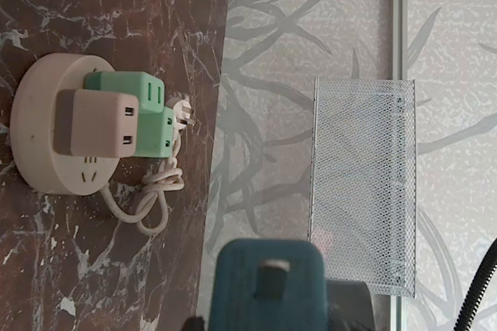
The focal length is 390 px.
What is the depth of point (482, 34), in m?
0.802
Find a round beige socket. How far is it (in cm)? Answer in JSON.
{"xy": [57, 173], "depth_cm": 26.1}
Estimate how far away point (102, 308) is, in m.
0.379
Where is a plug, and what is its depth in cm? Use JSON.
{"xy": [95, 116], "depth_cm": 24.9}
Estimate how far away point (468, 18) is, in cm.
80.9
